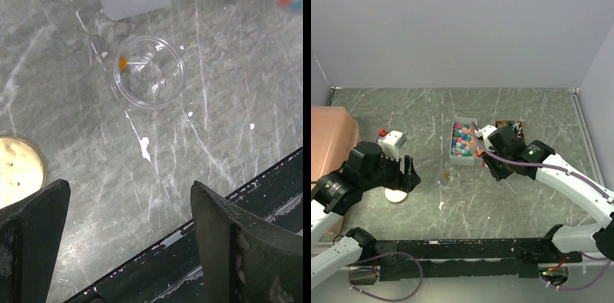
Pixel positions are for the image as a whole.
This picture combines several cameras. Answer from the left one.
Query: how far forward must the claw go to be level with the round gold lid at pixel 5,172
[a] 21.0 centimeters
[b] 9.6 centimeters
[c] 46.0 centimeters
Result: b
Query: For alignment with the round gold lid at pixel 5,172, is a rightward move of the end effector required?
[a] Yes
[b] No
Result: b
